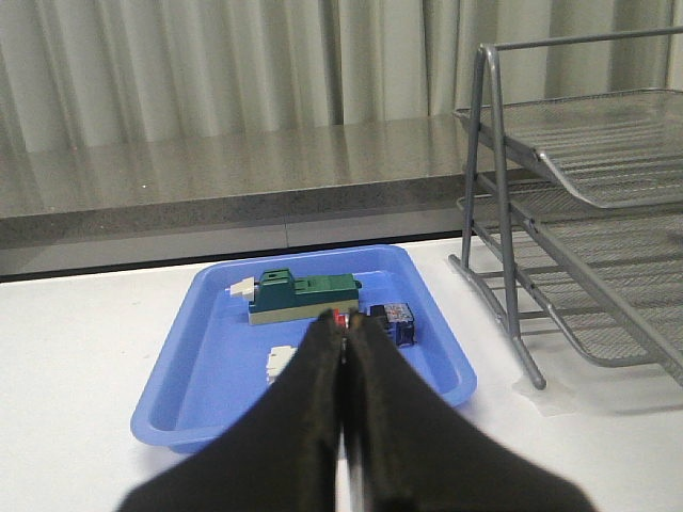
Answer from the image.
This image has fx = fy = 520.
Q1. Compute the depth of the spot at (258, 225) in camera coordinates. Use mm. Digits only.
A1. 754

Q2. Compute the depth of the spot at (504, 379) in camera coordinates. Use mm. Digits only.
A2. 448

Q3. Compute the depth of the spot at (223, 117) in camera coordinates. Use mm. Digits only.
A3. 1300

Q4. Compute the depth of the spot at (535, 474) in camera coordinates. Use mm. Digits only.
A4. 62

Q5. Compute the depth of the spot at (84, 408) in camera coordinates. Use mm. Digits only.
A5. 465

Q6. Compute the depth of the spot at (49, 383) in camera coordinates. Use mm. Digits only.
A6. 507

